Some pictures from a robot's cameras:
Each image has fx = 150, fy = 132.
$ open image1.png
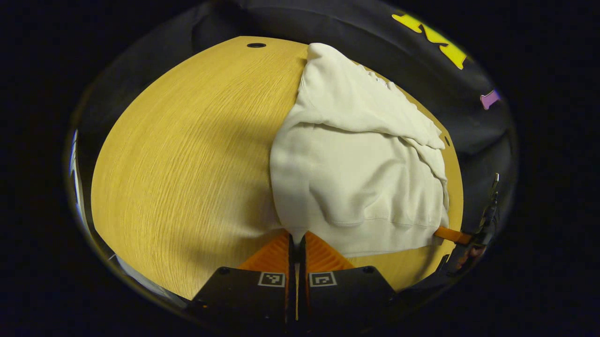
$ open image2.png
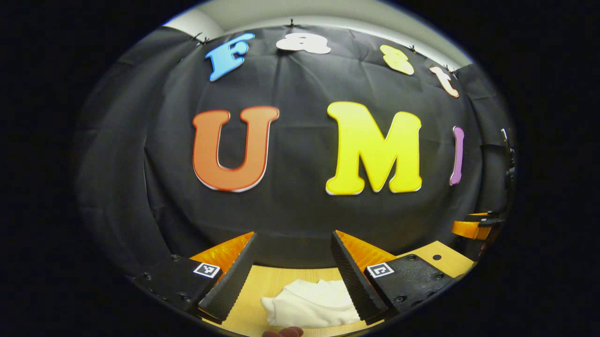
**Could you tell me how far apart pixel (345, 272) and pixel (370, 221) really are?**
About 40.0 cm

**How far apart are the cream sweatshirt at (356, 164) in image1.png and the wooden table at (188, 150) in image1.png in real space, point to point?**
About 19.7 cm

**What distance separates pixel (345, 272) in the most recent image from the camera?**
About 7.0 cm

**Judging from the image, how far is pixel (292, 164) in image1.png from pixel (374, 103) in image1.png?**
About 19.4 cm

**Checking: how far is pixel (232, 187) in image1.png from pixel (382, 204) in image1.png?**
About 17.3 cm

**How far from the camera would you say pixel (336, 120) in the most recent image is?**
About 38.8 cm

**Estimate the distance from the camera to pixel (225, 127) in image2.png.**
About 39.7 cm

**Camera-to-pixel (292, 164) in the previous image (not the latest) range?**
About 14.9 cm

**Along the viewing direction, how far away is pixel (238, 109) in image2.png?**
About 39.7 cm

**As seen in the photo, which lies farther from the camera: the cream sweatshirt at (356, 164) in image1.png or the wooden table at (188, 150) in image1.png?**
The cream sweatshirt

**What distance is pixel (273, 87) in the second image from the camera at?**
About 39.6 cm

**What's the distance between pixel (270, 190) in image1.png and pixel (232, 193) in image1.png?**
About 3.8 cm

